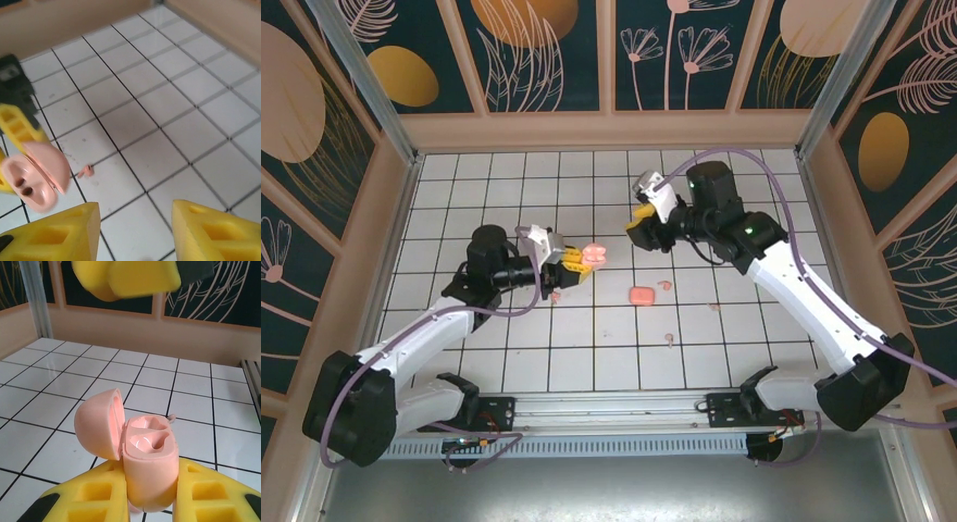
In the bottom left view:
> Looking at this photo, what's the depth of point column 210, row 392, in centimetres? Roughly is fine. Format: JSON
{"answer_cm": 53}
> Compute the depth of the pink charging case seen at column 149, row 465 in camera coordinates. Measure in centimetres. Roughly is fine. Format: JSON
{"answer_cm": 7}
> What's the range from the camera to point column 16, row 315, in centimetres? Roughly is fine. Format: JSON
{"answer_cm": 73}
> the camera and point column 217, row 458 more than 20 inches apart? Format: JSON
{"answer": false}
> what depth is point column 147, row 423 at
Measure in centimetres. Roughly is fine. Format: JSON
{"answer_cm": 10}
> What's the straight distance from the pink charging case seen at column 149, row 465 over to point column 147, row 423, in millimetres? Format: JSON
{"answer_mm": 29}
